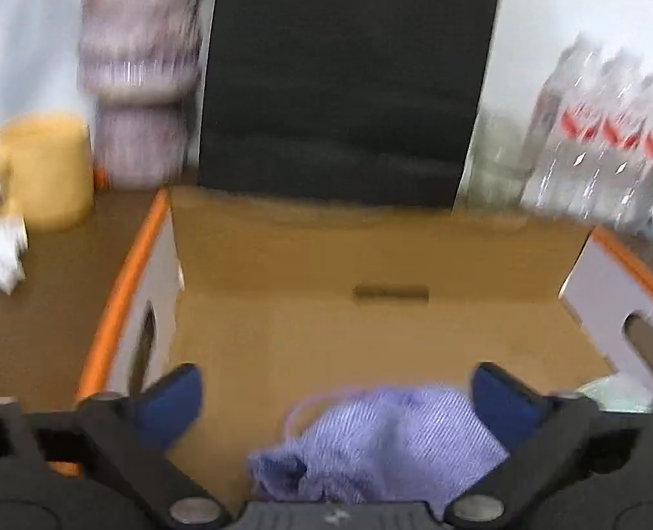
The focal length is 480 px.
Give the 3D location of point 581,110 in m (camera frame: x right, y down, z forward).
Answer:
(0.292, -0.176, 0.478)

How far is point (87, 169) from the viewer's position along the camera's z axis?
0.41 m

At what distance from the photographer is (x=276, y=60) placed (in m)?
0.41

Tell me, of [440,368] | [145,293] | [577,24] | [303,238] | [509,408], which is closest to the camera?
[509,408]

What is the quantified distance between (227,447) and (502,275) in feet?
0.82

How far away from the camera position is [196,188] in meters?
0.49

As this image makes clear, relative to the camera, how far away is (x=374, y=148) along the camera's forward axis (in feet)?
1.48

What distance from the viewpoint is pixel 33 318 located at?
0.29 metres

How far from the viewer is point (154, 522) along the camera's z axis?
0.195 feet

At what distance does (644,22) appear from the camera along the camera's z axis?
0.46m

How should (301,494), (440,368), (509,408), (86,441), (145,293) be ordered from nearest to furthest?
(86,441)
(509,408)
(301,494)
(145,293)
(440,368)

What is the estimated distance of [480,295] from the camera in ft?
1.24

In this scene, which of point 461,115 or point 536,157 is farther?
point 536,157

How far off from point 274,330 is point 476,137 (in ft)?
1.16

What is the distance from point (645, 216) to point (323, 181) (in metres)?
0.46

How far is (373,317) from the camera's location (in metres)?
0.34

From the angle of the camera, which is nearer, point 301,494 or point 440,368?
point 301,494

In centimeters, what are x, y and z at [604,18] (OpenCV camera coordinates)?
(34.2, -30.3, 46.6)

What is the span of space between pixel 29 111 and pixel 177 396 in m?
0.61

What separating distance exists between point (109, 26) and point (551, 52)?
49.4 centimetres

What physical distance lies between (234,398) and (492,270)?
0.22 metres

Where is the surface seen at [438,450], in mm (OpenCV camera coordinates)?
(56, 93, 224)

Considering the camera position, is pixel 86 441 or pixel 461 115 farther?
pixel 461 115
